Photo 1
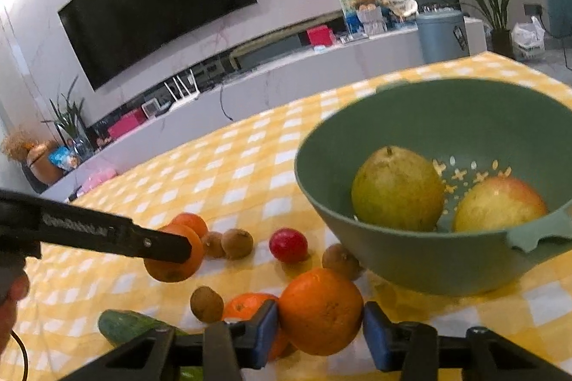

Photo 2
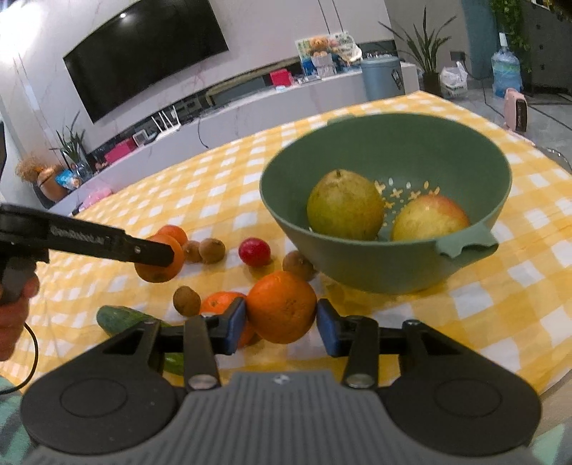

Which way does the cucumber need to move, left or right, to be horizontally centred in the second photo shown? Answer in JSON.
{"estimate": "right"}
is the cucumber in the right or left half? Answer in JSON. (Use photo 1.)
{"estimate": "left"}
